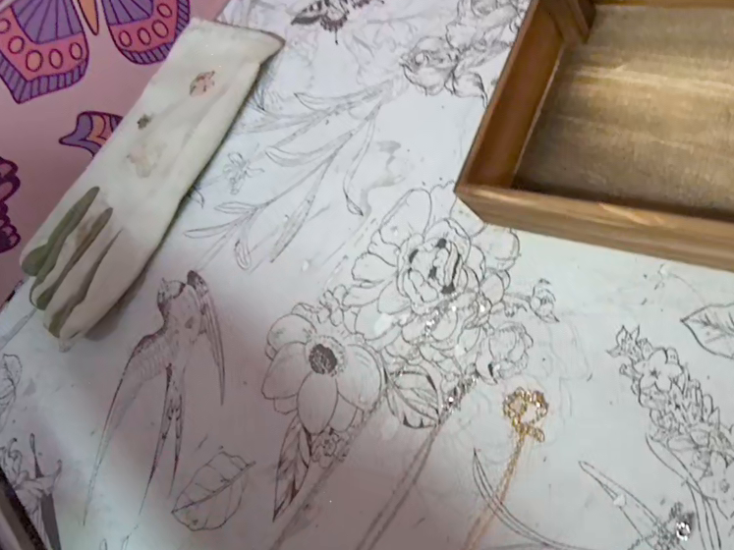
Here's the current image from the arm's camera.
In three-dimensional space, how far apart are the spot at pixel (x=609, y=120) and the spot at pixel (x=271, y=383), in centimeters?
~24.4 cm
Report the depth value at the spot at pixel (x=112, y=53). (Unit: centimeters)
~69.2 cm
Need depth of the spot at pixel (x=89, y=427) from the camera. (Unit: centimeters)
~51.1 cm
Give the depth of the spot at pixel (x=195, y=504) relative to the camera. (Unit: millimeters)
~425 mm
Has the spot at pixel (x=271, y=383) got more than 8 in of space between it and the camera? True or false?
true
